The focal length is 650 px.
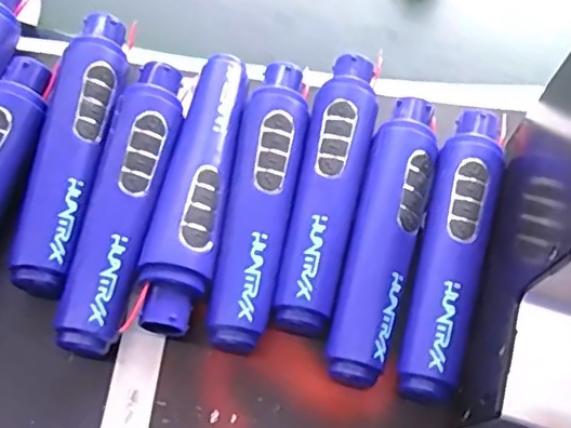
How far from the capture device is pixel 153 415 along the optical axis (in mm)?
346

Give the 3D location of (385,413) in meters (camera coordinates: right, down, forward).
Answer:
(0.054, 0.107, 0.348)

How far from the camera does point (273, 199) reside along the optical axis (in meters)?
0.36

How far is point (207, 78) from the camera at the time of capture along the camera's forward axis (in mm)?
402

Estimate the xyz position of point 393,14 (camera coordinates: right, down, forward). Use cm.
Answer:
(8.3, -15.3, 49.7)

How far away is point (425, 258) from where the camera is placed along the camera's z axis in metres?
0.36

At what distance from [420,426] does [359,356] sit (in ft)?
0.17

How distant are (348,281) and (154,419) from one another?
0.13 m

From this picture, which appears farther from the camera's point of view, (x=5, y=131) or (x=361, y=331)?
(x=5, y=131)

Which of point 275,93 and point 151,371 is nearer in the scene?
point 151,371

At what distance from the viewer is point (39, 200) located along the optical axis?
36.1 centimetres

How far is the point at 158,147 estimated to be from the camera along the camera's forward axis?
37.7cm

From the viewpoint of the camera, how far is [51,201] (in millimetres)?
358

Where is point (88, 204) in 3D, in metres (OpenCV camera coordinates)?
(-0.108, -0.005, 0.364)

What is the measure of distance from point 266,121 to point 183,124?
0.05 metres

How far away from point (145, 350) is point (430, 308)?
0.16m

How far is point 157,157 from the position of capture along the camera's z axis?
0.37 metres

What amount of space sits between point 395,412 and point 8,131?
26.5 centimetres

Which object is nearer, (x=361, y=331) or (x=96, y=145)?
(x=361, y=331)

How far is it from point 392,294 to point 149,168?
0.15 m

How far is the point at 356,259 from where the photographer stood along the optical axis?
1.172 ft
